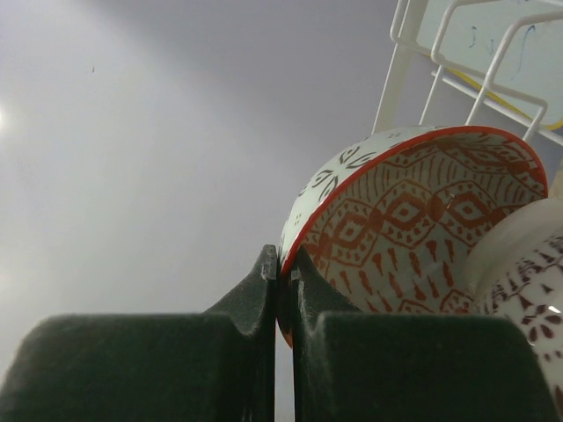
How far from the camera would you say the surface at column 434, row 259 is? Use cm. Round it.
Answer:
18
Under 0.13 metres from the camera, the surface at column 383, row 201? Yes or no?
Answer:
No
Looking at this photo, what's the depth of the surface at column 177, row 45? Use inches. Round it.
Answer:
21
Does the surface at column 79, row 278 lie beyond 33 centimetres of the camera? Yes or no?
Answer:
Yes
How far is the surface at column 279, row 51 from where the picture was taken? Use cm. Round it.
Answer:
50
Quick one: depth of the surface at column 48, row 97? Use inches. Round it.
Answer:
24
